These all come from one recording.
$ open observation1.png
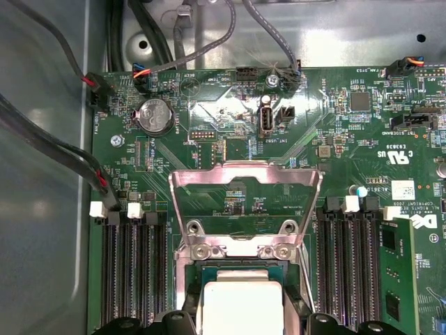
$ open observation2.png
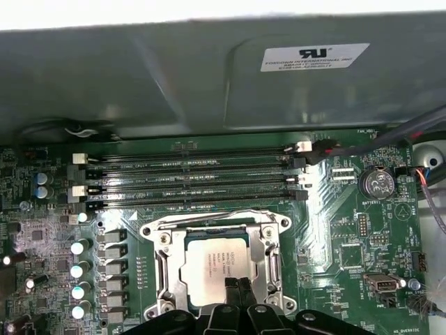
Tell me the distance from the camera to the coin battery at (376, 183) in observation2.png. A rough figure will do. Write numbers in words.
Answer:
nineteen centimetres
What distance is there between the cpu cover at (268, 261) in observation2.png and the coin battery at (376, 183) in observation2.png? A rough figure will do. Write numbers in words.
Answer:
nine centimetres
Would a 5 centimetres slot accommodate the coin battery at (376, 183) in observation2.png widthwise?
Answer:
yes
